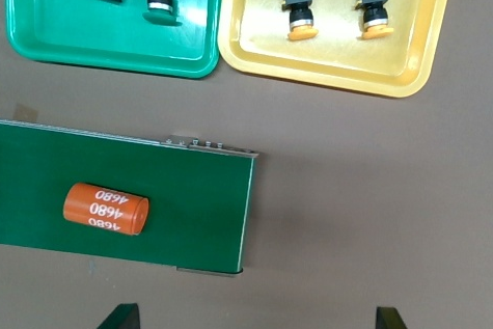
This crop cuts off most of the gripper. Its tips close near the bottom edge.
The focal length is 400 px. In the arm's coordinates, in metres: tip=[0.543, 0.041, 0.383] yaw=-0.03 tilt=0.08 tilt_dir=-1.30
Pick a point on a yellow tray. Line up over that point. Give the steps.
Yellow tray: pixel (390, 65)
Where the gripper would land: (270, 160)
Offset right in the picture: about 0.158 m
Offset up in the picture: about 0.124 m
Picture right, in the arm's axes = (cos(yaw), sin(yaw)) = (cos(-0.03), sin(-0.03)) = (1.000, -0.030)
Picture up, in the arm's axes = (-sin(yaw), cos(yaw)) = (0.030, 1.000)
Move = offset right * picture right + offset up * picture up = 0.158 * (1.000, -0.030) + 0.124 * (0.030, 1.000) = (0.162, 0.119) m
Goal = tip + move = (0.543, 0.041) + (0.162, 0.119) = (0.705, 0.160) m
Distance to move = sqrt(0.162^2 + 0.119^2) = 0.201 m
Already lined up (within 0.02 m)? 0.201 >= 0.02, so no
